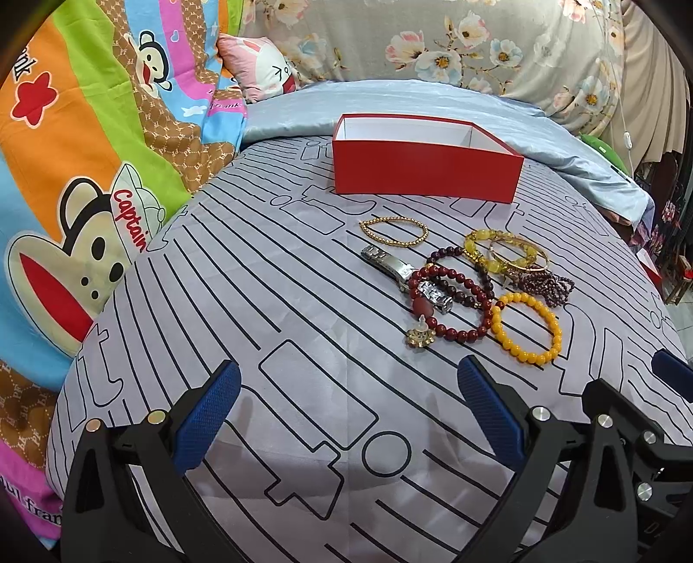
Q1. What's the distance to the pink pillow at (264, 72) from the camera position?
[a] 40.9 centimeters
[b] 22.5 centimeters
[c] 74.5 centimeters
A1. c

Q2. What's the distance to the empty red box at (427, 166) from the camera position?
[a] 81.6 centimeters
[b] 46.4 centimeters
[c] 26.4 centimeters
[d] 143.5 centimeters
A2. c

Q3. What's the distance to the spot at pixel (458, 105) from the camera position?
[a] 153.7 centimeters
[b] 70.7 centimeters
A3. b

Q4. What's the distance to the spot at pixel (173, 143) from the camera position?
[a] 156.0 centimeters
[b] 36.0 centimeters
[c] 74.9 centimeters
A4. b

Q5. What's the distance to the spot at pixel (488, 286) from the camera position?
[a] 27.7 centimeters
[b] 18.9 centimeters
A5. b

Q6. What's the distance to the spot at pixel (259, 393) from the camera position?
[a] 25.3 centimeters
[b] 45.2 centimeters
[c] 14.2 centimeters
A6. c

